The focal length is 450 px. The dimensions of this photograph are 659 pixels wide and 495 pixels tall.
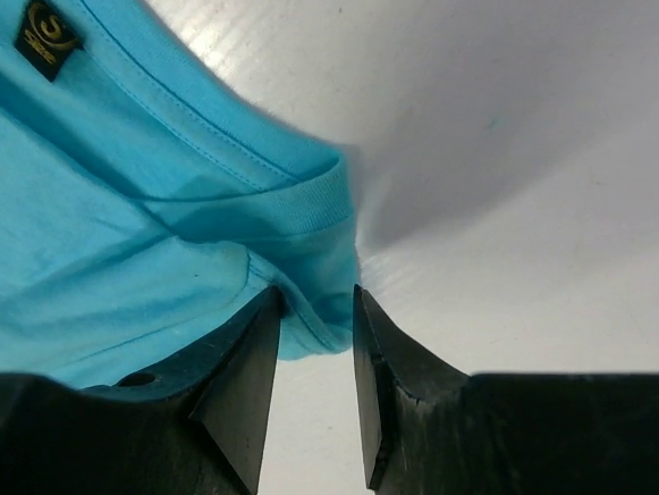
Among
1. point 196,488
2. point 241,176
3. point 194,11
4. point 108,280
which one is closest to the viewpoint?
point 196,488

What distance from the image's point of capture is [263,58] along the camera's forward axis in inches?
5.22

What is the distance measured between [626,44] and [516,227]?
0.063m

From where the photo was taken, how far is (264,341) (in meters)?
0.122

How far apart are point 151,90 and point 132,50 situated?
0.47 inches

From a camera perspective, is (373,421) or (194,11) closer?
(373,421)

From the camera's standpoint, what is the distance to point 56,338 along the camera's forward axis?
0.189 m

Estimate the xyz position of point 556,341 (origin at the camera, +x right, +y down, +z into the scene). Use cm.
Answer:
(9.4, 3.9, 18.3)

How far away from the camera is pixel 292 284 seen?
163 millimetres

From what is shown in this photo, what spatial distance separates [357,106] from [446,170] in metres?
0.036

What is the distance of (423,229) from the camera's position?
0.524 feet

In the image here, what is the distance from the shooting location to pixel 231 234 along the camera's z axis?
0.524ft

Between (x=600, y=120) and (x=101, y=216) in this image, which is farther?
(x=101, y=216)

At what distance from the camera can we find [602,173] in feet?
0.472

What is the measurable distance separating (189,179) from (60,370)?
11.9 cm

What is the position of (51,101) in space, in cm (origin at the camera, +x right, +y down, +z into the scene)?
(-8.9, -4.7, 14.2)

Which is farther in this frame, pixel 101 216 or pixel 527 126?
pixel 101 216

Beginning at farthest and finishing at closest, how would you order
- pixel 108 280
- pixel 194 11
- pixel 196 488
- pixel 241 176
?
pixel 108 280
pixel 241 176
pixel 194 11
pixel 196 488

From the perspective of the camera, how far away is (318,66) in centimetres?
13.3

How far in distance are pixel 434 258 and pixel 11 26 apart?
154 millimetres

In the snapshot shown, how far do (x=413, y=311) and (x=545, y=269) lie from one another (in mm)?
52

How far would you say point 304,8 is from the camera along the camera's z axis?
0.409 feet

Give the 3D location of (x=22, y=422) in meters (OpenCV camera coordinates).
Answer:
(-0.024, 0.013, 0.034)
